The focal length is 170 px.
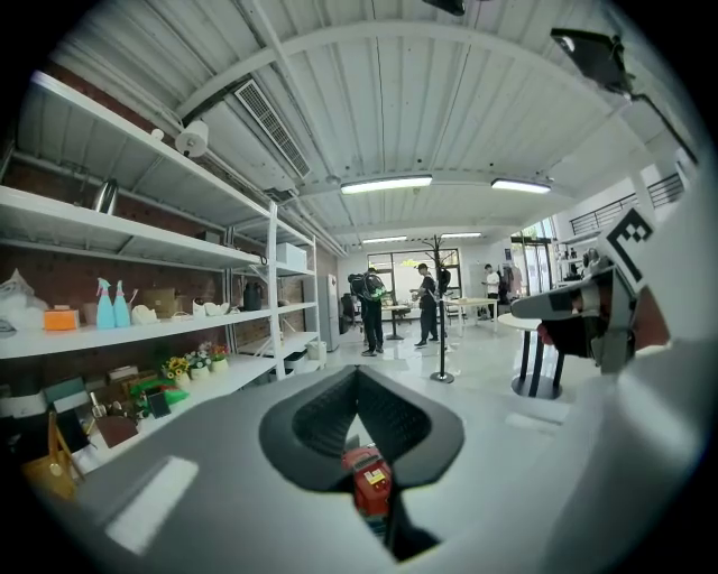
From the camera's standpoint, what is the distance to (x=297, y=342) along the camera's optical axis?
5.668ft

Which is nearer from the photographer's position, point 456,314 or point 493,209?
point 493,209

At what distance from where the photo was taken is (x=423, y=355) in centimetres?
250.7

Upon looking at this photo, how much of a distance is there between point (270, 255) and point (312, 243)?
36.92 inches

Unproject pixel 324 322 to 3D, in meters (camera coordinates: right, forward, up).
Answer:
(-0.604, 2.958, -0.622)

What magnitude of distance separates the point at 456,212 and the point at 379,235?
201.6 cm

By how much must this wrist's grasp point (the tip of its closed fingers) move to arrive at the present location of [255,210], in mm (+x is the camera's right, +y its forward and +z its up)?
(-776, 977, 629)

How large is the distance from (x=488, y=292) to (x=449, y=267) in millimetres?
1427

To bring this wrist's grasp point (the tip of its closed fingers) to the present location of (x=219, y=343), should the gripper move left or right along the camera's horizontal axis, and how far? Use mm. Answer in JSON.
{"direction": "left", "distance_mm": 1293}

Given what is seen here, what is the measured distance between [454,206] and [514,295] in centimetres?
454.1

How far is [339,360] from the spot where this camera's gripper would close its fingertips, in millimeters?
2734

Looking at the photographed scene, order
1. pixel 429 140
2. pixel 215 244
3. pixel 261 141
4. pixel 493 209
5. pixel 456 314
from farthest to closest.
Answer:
pixel 456 314 > pixel 493 209 > pixel 429 140 > pixel 261 141 > pixel 215 244

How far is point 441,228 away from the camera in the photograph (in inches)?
154.37

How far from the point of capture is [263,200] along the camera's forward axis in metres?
1.945

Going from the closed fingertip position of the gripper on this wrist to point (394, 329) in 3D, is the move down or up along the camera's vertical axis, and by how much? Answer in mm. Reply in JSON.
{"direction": "down", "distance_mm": 882}

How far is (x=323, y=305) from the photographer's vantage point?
2970mm

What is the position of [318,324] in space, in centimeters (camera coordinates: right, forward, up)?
(-53.7, 218.4, -49.1)

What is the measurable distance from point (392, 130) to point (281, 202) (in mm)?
1687

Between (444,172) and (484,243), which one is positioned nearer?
(444,172)

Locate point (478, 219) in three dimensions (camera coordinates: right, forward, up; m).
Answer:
(3.069, 3.663, 1.757)

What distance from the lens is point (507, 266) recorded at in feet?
16.370

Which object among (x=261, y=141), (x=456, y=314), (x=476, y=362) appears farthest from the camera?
(x=456, y=314)

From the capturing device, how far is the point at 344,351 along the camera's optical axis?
9.863 ft

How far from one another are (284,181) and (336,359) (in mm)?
2655

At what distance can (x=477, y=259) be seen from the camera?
16.478 feet

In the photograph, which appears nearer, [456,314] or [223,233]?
[223,233]

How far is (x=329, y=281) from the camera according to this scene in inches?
118.79
